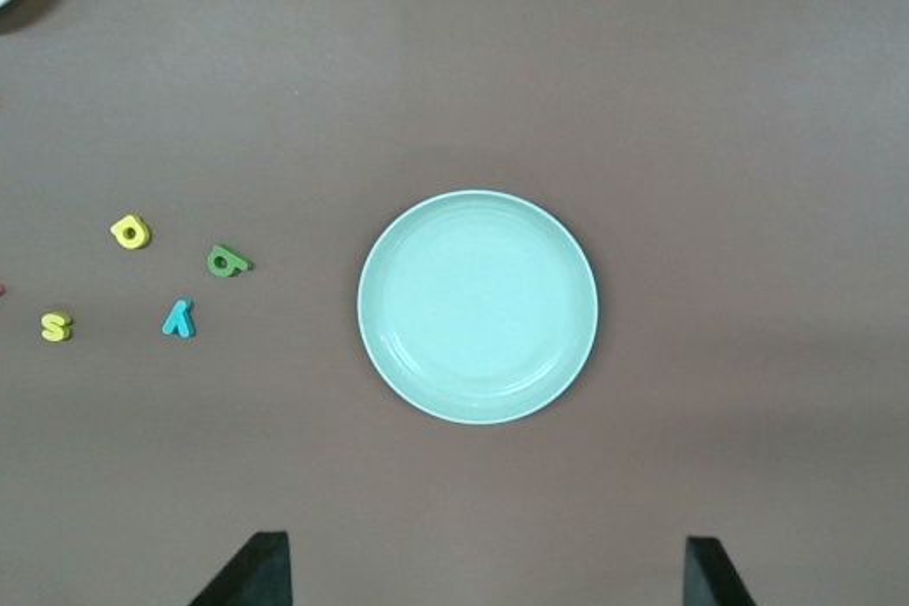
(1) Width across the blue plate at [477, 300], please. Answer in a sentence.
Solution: In reality, the blue plate at [477, 300] is 19.7 centimetres wide.
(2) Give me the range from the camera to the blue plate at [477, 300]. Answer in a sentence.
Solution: The range from the camera to the blue plate at [477, 300] is 57.3 centimetres.
